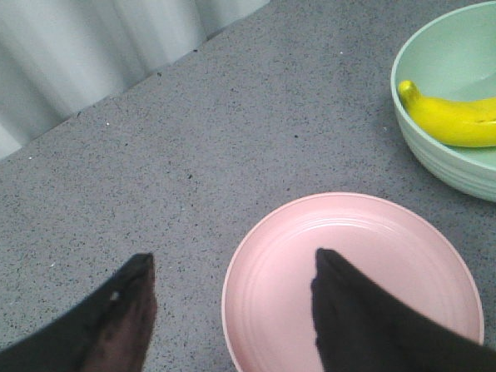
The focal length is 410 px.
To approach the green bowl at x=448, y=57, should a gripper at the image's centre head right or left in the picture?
right
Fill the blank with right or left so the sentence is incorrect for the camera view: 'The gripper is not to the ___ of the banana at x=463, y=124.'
left
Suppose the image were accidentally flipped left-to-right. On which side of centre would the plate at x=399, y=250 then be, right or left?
left
